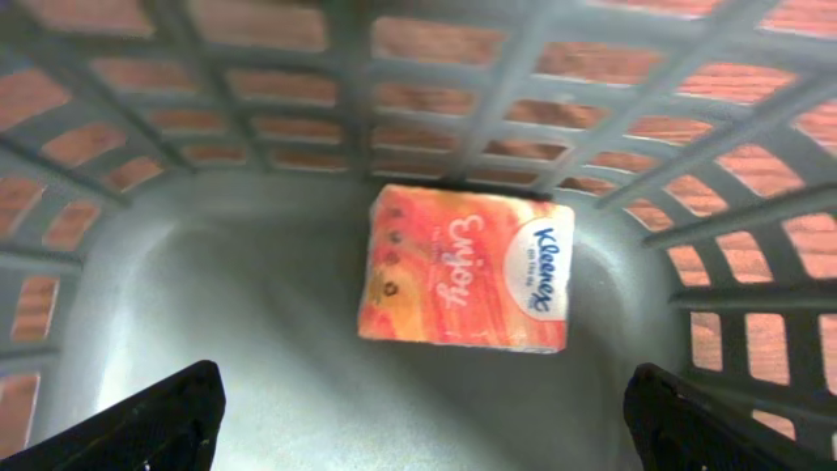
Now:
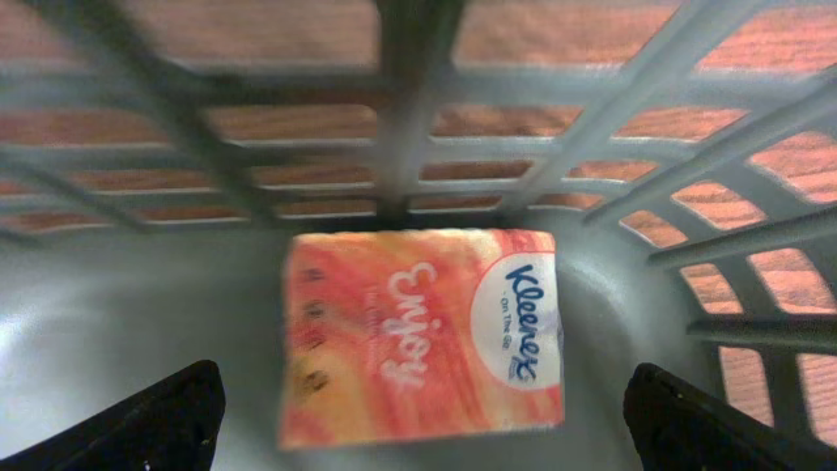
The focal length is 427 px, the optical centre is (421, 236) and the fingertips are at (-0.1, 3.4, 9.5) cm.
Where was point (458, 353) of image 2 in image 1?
[493, 286]
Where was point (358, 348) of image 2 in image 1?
[422, 270]
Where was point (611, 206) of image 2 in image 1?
[618, 193]
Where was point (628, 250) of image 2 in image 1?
[628, 232]
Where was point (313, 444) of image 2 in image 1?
[381, 334]
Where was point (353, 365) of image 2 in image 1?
[417, 282]
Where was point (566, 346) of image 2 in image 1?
[573, 300]
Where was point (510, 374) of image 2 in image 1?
[530, 305]
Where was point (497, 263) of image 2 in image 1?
[528, 223]
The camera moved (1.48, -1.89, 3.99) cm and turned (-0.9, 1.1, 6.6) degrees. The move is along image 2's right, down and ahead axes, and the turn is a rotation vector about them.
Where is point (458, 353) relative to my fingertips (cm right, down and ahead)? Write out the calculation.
In image 1: (493, 286)
Lens distortion: small
Corrected for the turn = (493, 286) rotated by (0.9, -1.1, -6.6) degrees = (489, 271)
Parallax in y = 271 - 353 = -82 px
Pixels from centre = 271 - 236 = 35 px
Depth = (focal length · move down - pixels from centre · move ahead) / parallax = (427 · (-1.89) - 35 · 3.99) / (-82) = (-807.03 - 139.65) / (-82) = -946.68 / (-82) = 11.5 cm
Right of the camera = (x - centre x) · depth / focal length = (458 - 421) · 11.5 / 427 = 1.0 cm
Down from the camera = (y - centre y) · depth / focal length = (353 - 236) · 11.5 / 427 = 3.2 cm
From the fingertips = (right, down, depth) - fingertips = (1.0, 3.2, 11.5) - (-0.1, 3.4, 9.5) = (1.1, -0.2, 2.0) cm
Would closing now pinch that exact spot? no
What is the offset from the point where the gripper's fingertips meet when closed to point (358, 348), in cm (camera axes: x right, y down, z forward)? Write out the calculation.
In image 1: (422, 270)
Lens distortion: small
Corrected for the turn = (422, 270) rotated by (0.9, -1.1, -6.6) degrees = (417, 263)
Parallax in y = 263 - 348 = -85 px
Pixels from centre = 263 - 236 = 27 px
Depth = (focal length · move down - pixels from centre · move ahead) / parallax = (427 · (-1.89) - 27 · 3.99) / (-85) = (-807.03 - 107.73) / (-85) = -914.76 / (-85) = 10.8 cm
Right of the camera = (x - centre x) · depth / focal length = (358 - 421) · 10.8 / 427 = -1.6 cm
Down from the camera = (y - centre y) · depth / focal length = (348 - 236) · 10.8 / 427 = 2.8 cm
From the fingertips = (right, down, depth) - fingertips = (-1.6, 2.8, 10.8) - (-0.1, 3.4, 9.5) = (-1.5, -0.6, 1.3) cm
Would closing now pinch that exact spot? maybe
